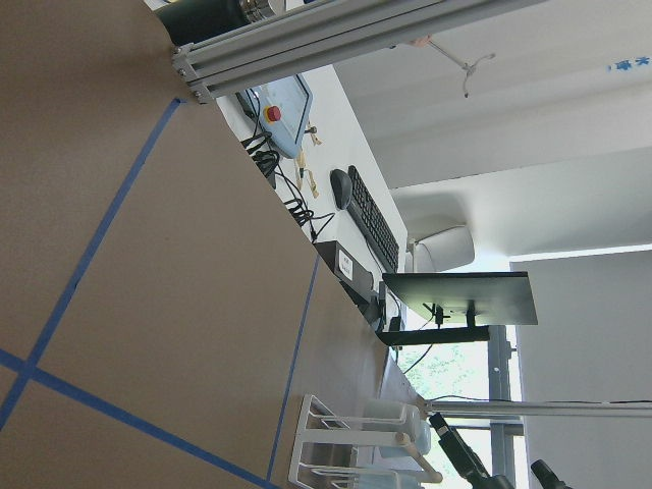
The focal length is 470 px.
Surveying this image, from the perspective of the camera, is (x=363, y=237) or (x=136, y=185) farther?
(x=363, y=237)

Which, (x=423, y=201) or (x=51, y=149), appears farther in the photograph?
(x=423, y=201)

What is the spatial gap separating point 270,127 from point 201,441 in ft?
1.944

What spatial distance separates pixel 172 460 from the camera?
19.82 inches

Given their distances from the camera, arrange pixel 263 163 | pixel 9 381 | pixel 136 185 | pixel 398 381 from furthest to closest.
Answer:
pixel 398 381 → pixel 263 163 → pixel 136 185 → pixel 9 381

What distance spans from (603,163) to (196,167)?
2.134 meters

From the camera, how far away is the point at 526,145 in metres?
2.294

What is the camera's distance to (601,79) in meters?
2.182

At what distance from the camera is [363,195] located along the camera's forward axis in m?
1.401

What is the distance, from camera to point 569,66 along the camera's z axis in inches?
96.42

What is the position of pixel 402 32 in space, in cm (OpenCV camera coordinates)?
(7.8, -22.0, 48.5)

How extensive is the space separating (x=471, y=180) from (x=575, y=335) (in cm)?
100.8

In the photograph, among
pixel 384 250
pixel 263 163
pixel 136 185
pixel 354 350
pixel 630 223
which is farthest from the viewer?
pixel 630 223

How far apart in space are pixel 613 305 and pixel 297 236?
2327 millimetres

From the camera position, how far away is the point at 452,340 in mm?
1247

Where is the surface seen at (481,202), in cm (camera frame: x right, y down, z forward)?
(81.3, -23.7, 249.0)

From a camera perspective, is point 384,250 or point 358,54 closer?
point 358,54

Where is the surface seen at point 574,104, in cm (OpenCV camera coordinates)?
(119.5, -69.0, 228.3)

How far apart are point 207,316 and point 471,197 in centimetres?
212.5

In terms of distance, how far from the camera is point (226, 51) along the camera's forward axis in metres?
0.537

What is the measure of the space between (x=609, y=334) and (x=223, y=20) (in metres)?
2.558

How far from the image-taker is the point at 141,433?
0.470 meters

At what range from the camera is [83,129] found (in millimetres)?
448
